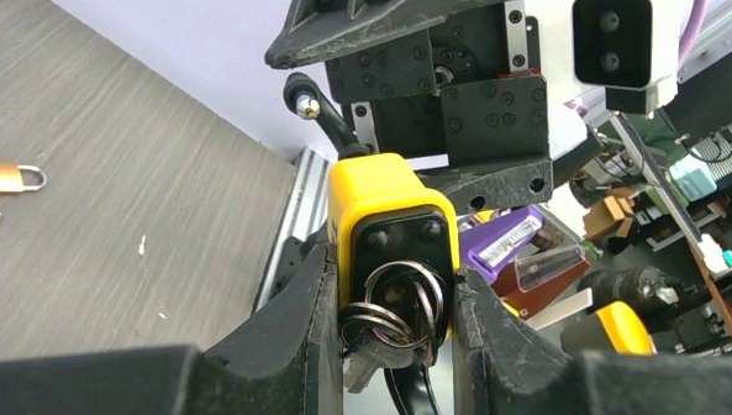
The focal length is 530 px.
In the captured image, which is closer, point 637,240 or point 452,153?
point 452,153

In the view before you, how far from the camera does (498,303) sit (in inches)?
4.26

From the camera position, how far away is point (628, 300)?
305.0 centimetres

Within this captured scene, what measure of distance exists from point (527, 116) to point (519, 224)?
2.438ft

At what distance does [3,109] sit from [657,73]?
673 millimetres

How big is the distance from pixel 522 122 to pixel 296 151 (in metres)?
0.730

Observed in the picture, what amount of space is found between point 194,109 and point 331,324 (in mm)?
786

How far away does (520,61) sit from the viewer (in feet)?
0.812

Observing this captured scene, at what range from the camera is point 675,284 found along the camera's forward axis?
122.83 inches

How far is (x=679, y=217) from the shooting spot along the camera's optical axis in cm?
96.9

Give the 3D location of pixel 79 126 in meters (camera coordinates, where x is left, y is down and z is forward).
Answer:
(0.349, -0.100, 0.685)

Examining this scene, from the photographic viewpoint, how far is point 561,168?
1.894 ft

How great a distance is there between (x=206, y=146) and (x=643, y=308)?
2.951m

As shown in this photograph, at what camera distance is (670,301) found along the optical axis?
292.8 centimetres

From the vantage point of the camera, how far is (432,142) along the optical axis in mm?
277

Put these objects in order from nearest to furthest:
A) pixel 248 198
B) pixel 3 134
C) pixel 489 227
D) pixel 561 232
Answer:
pixel 3 134
pixel 248 198
pixel 489 227
pixel 561 232

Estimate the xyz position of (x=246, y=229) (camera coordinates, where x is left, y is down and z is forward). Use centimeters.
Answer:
(16.6, 3.0, 77.2)

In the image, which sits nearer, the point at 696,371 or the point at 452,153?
the point at 696,371

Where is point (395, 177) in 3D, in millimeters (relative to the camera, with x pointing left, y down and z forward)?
(-8, -8, 141)

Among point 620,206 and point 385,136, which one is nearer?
point 385,136

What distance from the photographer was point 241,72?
855 millimetres

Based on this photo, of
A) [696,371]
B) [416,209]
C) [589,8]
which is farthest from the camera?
[589,8]

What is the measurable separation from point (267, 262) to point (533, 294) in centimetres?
55.8
